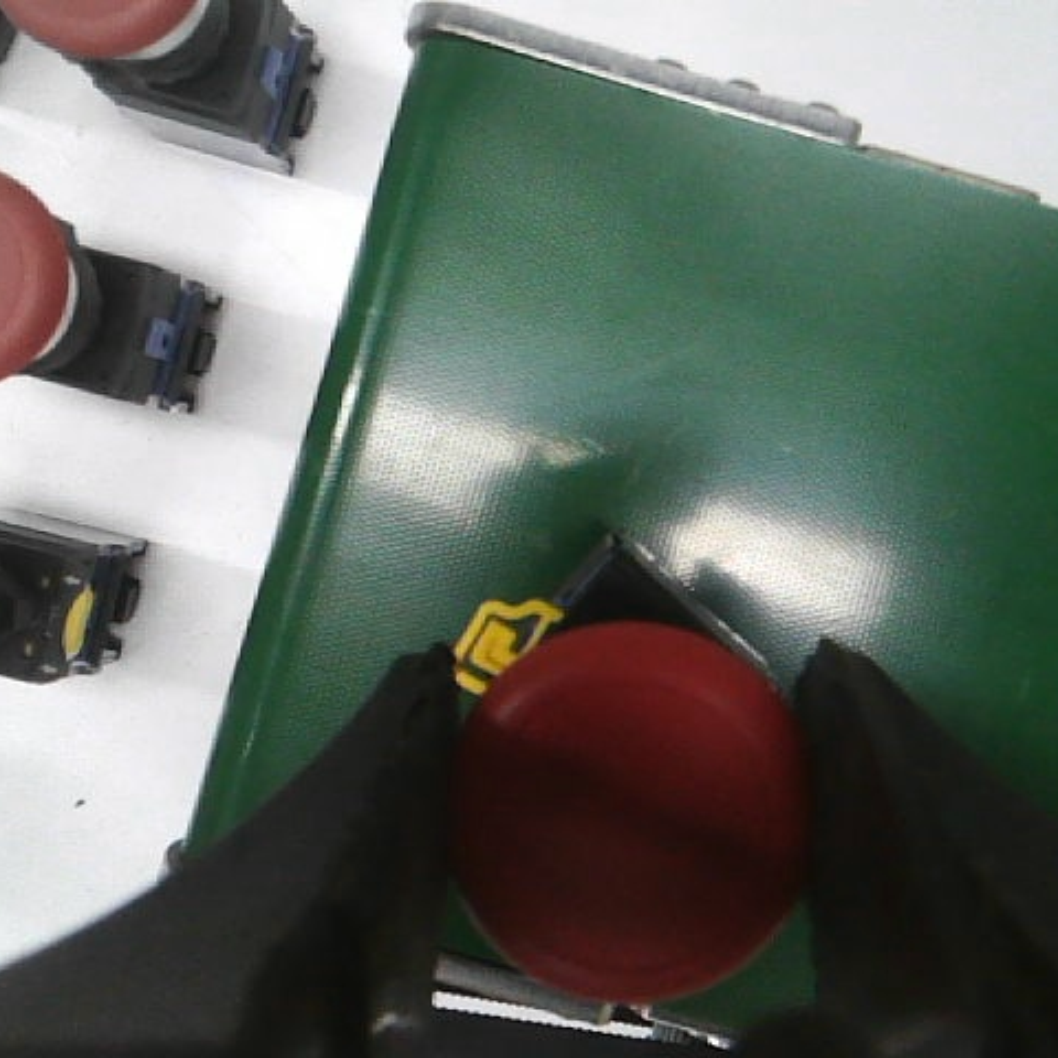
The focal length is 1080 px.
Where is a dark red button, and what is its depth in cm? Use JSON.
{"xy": [631, 805], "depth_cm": 11.4}
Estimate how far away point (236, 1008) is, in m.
0.058
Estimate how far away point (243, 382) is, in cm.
25.4
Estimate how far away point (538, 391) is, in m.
0.185
